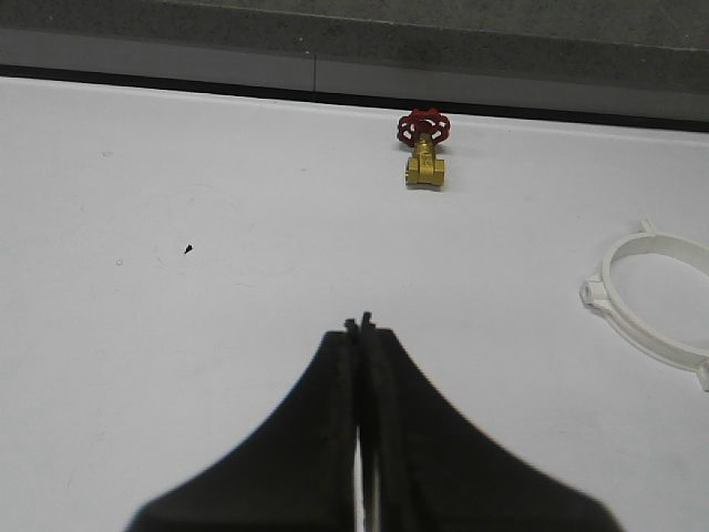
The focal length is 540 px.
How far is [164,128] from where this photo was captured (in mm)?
544

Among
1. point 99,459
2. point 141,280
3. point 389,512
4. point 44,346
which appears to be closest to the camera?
point 389,512

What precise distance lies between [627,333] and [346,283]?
213 millimetres

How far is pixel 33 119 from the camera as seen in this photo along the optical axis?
53.8 cm

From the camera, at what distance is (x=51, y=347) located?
36.8 centimetres

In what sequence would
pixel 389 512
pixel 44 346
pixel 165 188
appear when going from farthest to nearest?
pixel 165 188 > pixel 44 346 > pixel 389 512

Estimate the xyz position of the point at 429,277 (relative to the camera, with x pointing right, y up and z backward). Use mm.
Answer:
(59, -29, -436)

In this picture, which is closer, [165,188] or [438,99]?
[165,188]

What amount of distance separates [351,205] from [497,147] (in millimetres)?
180

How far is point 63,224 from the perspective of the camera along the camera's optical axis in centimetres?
44.6

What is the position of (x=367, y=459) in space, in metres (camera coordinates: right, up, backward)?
(0.002, -0.040, -0.101)

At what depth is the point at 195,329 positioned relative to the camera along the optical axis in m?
0.386

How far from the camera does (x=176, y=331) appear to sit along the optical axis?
384mm

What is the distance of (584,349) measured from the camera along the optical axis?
0.398 m

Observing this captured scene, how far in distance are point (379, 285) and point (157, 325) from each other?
0.543ft

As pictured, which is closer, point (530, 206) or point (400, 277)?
point (400, 277)

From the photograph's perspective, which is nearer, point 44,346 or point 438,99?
point 44,346

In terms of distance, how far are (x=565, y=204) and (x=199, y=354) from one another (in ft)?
1.147

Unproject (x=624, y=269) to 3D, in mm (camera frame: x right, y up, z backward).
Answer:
(224, -24, -456)

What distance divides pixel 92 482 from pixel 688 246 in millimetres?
477

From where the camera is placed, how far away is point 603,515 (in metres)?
0.058

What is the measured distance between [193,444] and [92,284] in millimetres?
154

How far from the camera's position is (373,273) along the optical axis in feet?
1.428
